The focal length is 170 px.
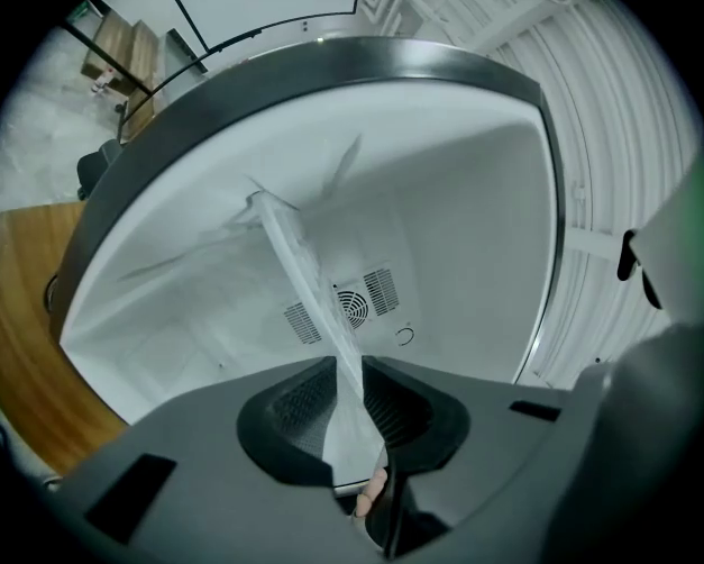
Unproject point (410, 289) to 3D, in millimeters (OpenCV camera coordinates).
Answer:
(110, 14, 310)

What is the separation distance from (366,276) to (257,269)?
0.584 feet

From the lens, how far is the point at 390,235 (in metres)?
0.270

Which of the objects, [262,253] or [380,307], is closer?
[262,253]

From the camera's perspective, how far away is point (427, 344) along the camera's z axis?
344 millimetres

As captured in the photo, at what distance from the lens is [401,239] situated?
27.5cm

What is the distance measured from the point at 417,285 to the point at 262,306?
281 mm

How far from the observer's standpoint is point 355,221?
254 mm

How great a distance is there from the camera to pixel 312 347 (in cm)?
31.7

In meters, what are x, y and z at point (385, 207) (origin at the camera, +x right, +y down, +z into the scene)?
(0.054, -0.120, 0.255)

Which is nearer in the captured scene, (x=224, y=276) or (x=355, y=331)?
(x=224, y=276)

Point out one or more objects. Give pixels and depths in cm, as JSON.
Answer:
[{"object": "fan grille", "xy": [353, 306], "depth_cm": 29.6}]

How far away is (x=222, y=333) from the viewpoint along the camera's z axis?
0.263 meters

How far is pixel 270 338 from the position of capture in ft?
0.953

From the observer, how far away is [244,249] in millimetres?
234

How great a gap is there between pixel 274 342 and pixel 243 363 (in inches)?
3.56

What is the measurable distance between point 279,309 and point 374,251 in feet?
0.621
